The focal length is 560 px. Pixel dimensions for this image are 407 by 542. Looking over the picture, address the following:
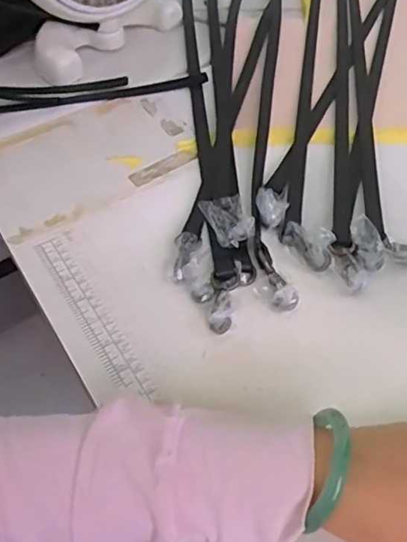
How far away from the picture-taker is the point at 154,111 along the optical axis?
0.631 metres

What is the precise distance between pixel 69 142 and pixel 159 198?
0.140 meters

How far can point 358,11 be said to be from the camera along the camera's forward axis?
0.760 metres

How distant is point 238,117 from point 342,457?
1.278 feet

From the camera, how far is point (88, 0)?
0.693m

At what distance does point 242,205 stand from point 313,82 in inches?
9.21

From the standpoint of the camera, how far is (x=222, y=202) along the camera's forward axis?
511 millimetres

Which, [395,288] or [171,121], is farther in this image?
[171,121]

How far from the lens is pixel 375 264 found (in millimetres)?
450

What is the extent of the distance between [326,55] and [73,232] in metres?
0.391

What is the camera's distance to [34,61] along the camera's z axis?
709mm

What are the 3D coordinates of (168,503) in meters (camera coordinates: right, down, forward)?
(-0.017, 0.123, 0.321)

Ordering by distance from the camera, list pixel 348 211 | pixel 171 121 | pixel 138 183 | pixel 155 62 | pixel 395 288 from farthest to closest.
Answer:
pixel 155 62, pixel 171 121, pixel 138 183, pixel 348 211, pixel 395 288

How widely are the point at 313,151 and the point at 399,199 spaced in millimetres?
107

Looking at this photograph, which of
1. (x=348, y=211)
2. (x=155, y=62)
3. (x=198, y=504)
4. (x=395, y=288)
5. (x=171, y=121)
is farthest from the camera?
(x=155, y=62)

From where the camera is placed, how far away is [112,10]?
0.700 meters

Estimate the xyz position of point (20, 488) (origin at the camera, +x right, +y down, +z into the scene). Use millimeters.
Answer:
(-99, 119, 342)

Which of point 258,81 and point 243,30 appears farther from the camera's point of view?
point 243,30

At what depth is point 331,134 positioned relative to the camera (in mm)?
583

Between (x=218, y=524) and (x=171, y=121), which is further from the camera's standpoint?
(x=171, y=121)

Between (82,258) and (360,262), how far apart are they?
236 mm

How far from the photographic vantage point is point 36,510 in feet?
1.129

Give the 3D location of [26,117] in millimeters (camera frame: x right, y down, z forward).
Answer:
(-199, -176, 653)
